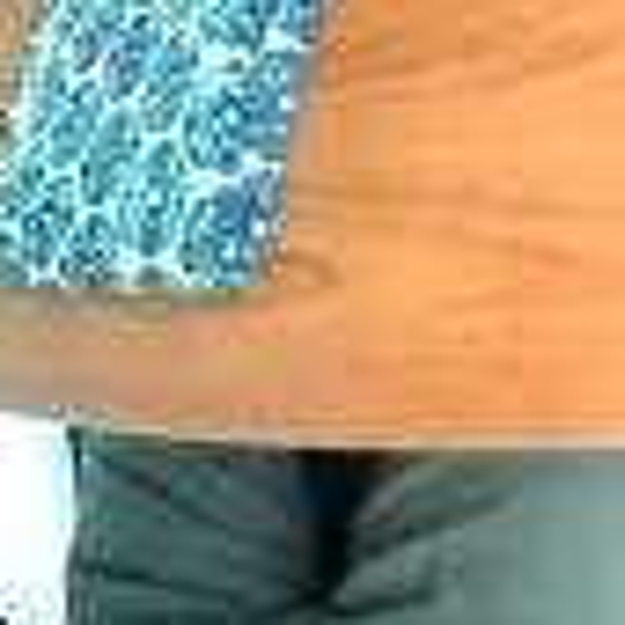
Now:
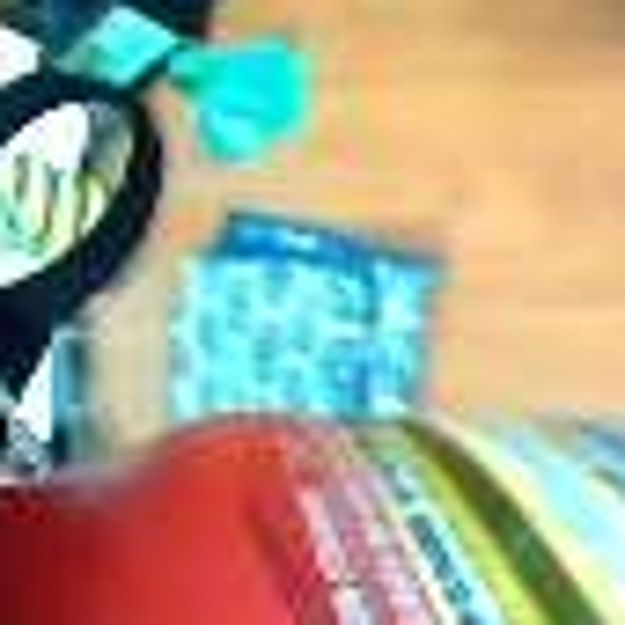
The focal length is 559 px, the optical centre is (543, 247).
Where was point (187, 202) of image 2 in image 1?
out of view
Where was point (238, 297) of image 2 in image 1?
out of view
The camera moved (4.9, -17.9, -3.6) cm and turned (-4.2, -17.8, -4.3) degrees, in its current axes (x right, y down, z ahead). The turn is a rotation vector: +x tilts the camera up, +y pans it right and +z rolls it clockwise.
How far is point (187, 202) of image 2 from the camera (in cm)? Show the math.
In image 1: out of view, so can't triangulate
Depth: about 26.9 cm
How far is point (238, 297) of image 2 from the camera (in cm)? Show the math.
In image 1: out of view, so can't triangulate
Depth: about 23.2 cm
